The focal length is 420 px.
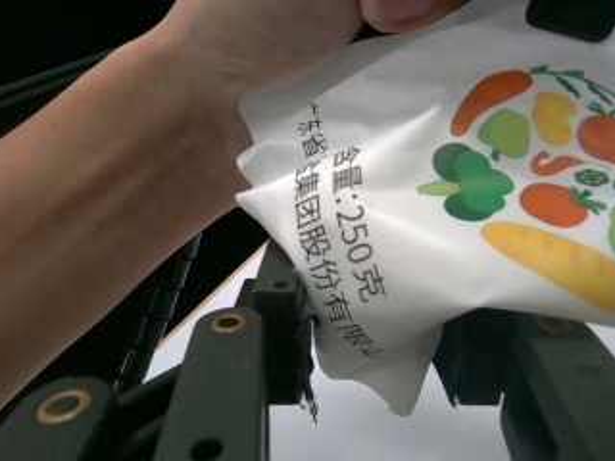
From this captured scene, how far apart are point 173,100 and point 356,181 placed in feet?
0.324

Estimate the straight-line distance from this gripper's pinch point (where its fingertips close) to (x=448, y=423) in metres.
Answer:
0.141

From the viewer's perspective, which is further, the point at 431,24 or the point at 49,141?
the point at 49,141

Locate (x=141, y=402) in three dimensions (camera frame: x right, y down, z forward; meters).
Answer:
(-0.027, 0.028, 0.068)

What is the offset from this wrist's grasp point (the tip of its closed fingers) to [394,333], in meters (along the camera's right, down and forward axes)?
(0.002, 0.011, -0.031)

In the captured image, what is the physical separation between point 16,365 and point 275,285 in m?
0.152

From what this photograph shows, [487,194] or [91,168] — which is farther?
[91,168]

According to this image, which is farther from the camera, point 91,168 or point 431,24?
point 91,168

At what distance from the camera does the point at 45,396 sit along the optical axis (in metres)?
0.061

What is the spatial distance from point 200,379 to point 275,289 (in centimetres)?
2.3

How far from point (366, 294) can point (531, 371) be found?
0.031 m

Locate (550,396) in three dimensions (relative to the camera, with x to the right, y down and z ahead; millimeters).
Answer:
(36, 24, 59)

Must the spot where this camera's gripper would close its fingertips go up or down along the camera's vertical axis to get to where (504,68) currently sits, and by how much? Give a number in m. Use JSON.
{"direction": "up", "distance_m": 0.042}

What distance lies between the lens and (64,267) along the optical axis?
167 mm

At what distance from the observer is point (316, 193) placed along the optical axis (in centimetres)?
8.5

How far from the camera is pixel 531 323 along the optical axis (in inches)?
2.86

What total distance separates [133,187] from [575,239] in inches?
5.86

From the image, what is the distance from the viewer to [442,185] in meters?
0.079

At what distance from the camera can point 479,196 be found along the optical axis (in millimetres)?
76

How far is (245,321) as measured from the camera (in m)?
0.075

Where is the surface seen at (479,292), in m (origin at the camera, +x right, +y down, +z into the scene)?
(0.029, 0.011, 0.069)

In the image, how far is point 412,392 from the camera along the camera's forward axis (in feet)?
0.303

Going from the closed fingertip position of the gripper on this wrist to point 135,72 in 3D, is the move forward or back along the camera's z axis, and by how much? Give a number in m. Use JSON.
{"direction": "forward", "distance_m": 0.041}

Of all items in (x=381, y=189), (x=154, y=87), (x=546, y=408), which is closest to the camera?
(x=546, y=408)

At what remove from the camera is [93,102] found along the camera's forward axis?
15.8cm

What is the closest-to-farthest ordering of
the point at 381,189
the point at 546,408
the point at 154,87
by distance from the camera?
the point at 546,408 → the point at 381,189 → the point at 154,87

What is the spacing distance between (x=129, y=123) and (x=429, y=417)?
0.197 m
